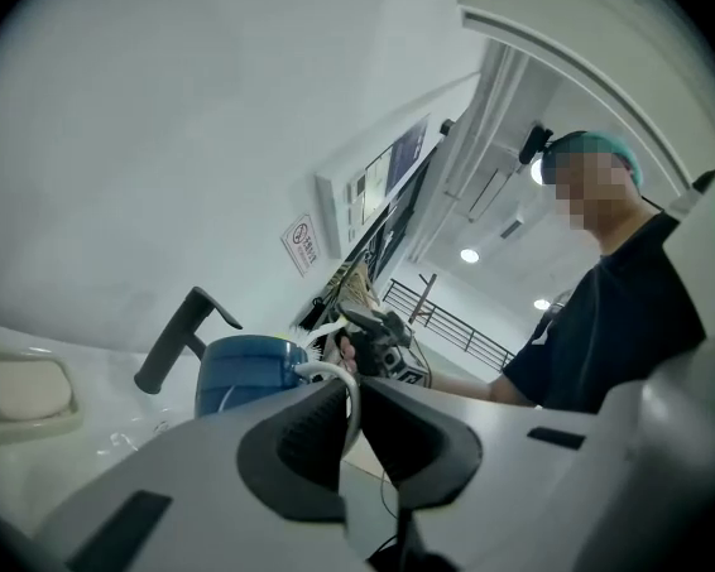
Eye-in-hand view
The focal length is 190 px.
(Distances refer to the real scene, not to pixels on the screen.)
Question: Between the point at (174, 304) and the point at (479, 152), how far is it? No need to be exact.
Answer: 423 centimeters

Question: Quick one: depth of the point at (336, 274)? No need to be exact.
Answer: 96 centimeters

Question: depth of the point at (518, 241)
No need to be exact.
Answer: 376 centimeters

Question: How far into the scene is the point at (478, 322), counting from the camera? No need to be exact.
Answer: 494 centimeters

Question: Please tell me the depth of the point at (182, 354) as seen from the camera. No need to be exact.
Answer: 31 centimeters

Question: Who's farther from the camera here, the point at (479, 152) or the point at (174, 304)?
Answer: the point at (479, 152)

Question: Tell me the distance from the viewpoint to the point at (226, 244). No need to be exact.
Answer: 32 centimeters

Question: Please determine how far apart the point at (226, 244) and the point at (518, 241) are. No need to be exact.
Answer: 545 centimeters

